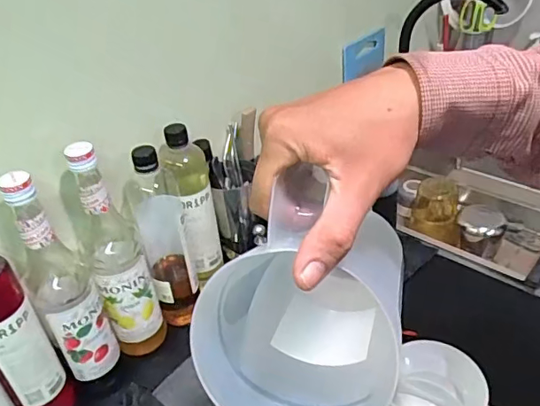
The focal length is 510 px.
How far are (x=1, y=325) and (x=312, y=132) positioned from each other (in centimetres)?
42.9

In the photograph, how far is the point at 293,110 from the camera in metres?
0.29

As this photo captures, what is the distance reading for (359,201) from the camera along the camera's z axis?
0.907 ft

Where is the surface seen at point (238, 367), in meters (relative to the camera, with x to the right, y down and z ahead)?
(-0.022, 0.113, 0.350)

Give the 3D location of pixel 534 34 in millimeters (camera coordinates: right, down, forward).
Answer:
(623, -397, 1197)

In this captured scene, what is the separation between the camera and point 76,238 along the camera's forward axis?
24.77 inches

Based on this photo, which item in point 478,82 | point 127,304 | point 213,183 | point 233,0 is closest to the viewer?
point 478,82

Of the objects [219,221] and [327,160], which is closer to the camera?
[327,160]

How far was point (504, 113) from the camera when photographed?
30.6 cm

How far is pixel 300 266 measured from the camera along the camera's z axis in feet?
0.86

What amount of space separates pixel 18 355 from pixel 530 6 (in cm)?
123.4

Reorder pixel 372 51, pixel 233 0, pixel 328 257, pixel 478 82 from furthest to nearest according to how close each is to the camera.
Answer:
pixel 233 0, pixel 372 51, pixel 478 82, pixel 328 257

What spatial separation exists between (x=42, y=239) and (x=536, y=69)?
0.48 m

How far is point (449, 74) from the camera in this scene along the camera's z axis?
29.9 cm

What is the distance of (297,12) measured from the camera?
1403 mm

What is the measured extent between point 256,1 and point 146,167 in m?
0.88

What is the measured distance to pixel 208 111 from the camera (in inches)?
58.92

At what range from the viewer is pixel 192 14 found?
132.2 centimetres

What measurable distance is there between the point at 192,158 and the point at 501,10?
0.66m

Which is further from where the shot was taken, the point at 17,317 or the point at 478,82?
the point at 17,317

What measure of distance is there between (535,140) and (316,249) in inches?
6.99

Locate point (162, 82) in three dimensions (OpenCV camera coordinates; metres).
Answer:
(-0.298, -0.333, 1.408)

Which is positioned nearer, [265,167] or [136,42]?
[265,167]
